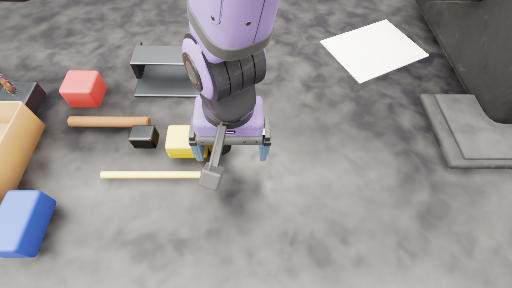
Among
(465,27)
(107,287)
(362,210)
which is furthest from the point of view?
(465,27)

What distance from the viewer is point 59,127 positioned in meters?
0.54

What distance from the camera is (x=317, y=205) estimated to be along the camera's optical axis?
1.552ft

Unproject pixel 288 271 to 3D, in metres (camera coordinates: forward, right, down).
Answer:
(0.416, 0.049, 0.192)

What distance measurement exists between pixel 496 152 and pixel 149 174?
632 mm

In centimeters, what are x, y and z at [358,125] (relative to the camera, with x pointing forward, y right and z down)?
(56.7, 21.0, -3.8)

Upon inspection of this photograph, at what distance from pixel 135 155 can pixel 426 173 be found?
1.770 ft

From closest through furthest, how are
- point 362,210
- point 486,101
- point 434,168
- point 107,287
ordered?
1. point 107,287
2. point 362,210
3. point 434,168
4. point 486,101

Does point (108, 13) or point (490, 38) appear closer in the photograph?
point (490, 38)

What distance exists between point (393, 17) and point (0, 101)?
917mm

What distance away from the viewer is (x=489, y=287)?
0.42 meters

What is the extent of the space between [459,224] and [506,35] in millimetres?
364

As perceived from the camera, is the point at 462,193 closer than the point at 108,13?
Yes

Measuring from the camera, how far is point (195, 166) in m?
0.50

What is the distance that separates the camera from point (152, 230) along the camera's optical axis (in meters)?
0.44

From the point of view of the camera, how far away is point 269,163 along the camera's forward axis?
20.17 inches

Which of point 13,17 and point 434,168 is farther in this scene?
point 13,17

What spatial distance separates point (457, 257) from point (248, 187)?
1.148ft

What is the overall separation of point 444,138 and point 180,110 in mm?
524

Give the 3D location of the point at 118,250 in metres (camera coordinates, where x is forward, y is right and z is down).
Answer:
(0.422, -0.210, 0.162)

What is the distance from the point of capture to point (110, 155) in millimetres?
508

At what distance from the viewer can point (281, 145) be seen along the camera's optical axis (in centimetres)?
53.4

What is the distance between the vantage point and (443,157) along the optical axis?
0.53 meters
